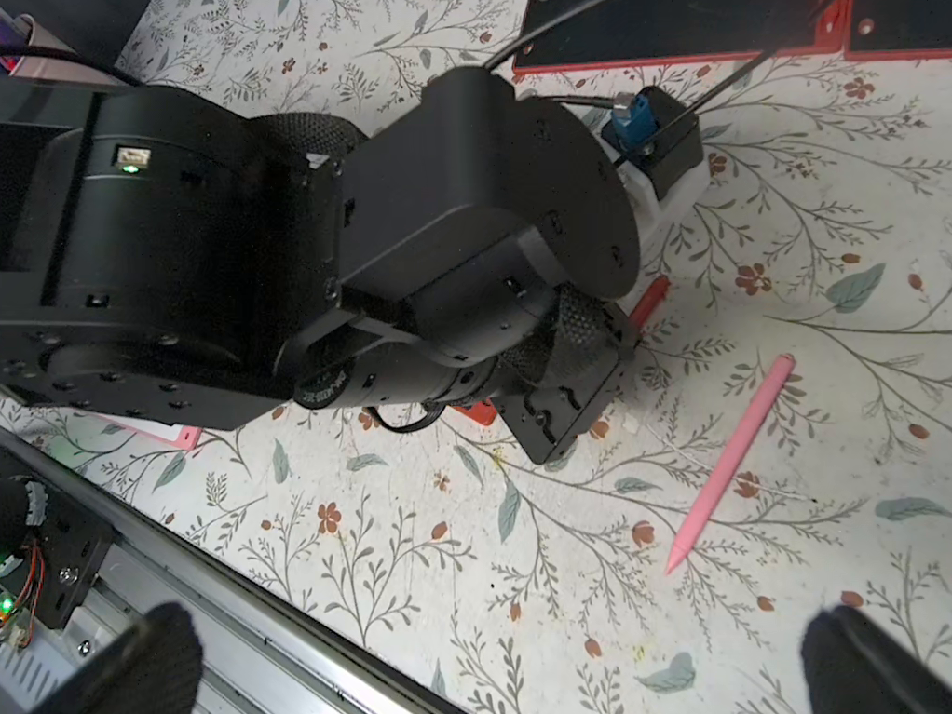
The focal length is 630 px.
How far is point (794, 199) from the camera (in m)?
0.355
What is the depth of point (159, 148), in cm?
16.1
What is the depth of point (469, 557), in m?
0.352
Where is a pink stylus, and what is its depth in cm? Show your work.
Location: (758, 409)
Opposite edges: (665, 572), (790, 355)
Span in the image = sqrt((790 - 665)^2 + (572 - 355)^2) = 250 px
Physical span ≈ 12.1 cm
Depth = focal length * physical span / span in the image = 630 * 12.1 / 250 = 30.5 cm
